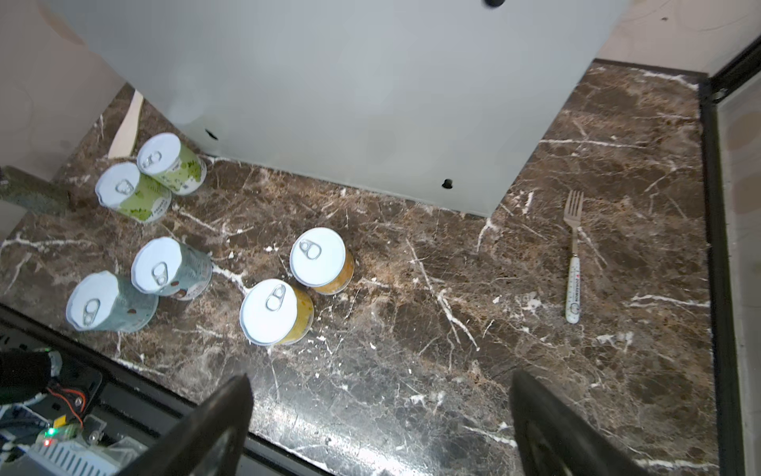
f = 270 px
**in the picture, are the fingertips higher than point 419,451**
yes

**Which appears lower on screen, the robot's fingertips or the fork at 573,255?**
the robot's fingertips

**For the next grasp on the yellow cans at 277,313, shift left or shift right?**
left

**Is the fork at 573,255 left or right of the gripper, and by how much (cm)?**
26.8 cm right

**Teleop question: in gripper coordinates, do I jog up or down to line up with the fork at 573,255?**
down

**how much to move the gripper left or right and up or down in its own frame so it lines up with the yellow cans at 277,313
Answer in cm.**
12.5 cm left, 14.3 cm down

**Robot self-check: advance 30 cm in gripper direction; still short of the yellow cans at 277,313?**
no

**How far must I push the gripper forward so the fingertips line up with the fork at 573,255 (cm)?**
25.0 cm

